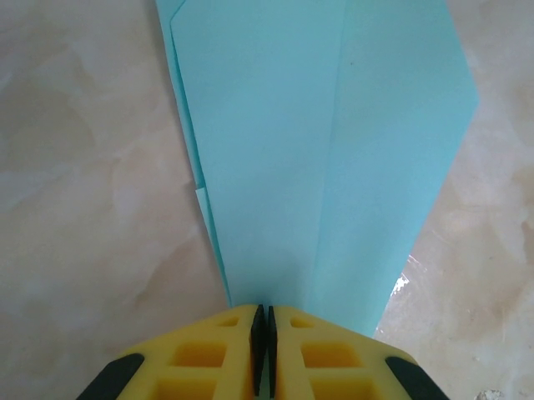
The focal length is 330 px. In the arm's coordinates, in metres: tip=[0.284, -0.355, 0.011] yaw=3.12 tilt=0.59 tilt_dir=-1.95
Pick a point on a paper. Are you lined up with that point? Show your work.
Paper: pixel (325, 122)
Where the gripper would land: (264, 322)
Gap right in the picture ≈ 0.019 m
Gap up in the picture ≈ 0.060 m
Picture right, in the arm's axes = (cos(yaw), sin(yaw)) = (cos(3.12), sin(3.12)) = (-1.000, 0.022)
Picture up, in the arm's axes = (-sin(yaw), cos(yaw)) = (-0.022, -1.000)
Move = gap right · picture right + gap up · picture up = 0.019 · (-1.000, 0.022) + 0.060 · (-0.022, -1.000) = (-0.020, -0.060) m
Goal = tip + move = (0.284, -0.355) + (-0.020, -0.060) = (0.264, -0.415) m
Distance to move = √((-0.020)² + (-0.060)²) = 0.063 m
Lined up (within 0.02 m)? 0.063 ≥ 0.02, so no
